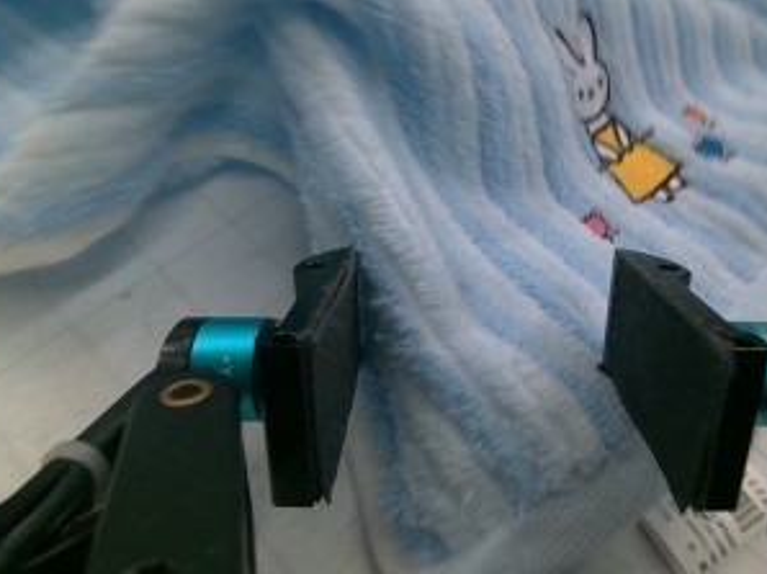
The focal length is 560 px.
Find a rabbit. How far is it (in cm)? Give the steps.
Location: (644, 168)
Endpoints: (557, 29), (660, 198)
Apparent span = sqrt((660 - 557)**2 + (198 - 29)**2) = 198 px
Physical span ~ 5.3 cm
Distance from the camera = focal length * physical span / apparent span = 560 * 5.3 / 198 = 15.0 cm
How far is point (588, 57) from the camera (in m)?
0.157
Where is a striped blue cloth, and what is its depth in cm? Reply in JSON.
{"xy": [523, 114], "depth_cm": 12.6}
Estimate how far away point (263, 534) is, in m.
0.096
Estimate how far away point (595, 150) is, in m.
0.158
